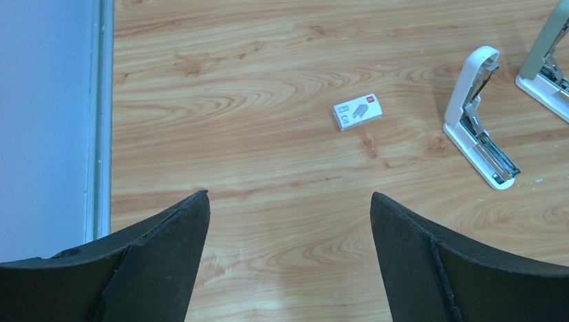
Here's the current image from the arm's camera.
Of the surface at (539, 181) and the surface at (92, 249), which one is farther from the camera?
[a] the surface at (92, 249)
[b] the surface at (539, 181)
[b]
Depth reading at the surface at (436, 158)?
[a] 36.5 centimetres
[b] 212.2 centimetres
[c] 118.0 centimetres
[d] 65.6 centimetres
[a]
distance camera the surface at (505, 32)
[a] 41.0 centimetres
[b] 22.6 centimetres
[a]
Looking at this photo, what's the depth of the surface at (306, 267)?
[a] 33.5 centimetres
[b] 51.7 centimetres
[a]
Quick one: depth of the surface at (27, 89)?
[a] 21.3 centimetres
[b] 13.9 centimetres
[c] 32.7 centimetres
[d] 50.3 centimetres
[c]
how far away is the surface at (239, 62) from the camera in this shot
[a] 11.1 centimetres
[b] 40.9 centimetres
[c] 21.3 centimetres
[b]
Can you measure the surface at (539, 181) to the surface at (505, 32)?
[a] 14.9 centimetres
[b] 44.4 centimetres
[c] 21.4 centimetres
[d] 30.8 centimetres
[c]
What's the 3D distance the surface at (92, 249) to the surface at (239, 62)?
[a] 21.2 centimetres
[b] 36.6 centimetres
[b]
